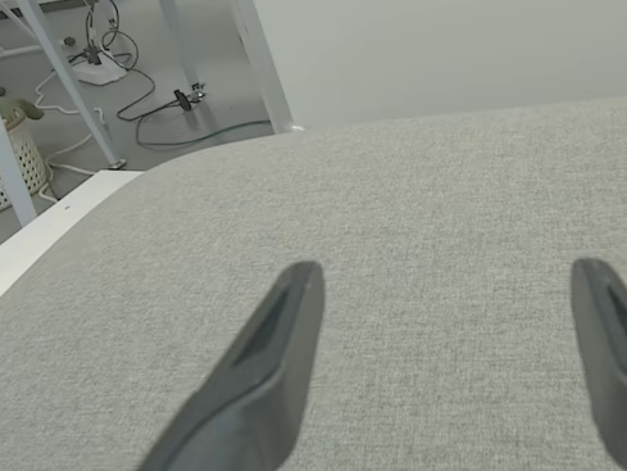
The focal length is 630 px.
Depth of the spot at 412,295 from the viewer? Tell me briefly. About 268 mm.
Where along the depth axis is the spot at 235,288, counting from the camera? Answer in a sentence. It's 316 mm away.
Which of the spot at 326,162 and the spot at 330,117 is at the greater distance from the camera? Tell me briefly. the spot at 330,117
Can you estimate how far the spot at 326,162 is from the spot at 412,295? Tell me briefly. Looks like 160 mm.
